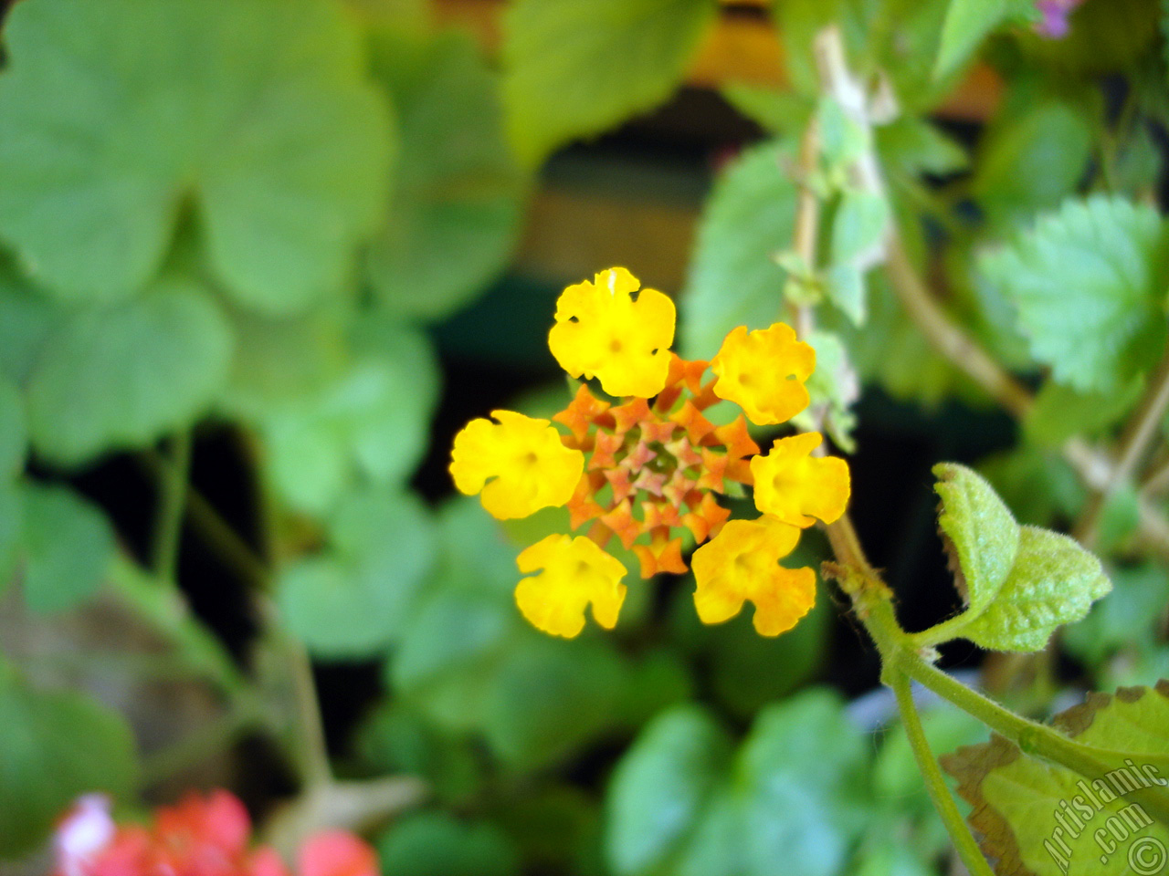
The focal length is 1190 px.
If I'm looking through this camera, how far away is the green stem @ (171, 507) (millimetres)?
Answer: 196 mm
What's the camera depth reading for the yellow lantana flower cluster @ (658, 464) (millimetres)?
Answer: 86 mm
Compute the norm of the vector from the green stem @ (171, 507) to the yellow lantana flower cluster @ (658, 464). Measure in millimetres.
Answer: 132 mm
between the spot at (441, 651) and the yellow floret @ (514, 465) which is further from camera
Answer: The spot at (441, 651)
distance from camera to the spot at (700, 672) (millimetres)?
Answer: 219 mm
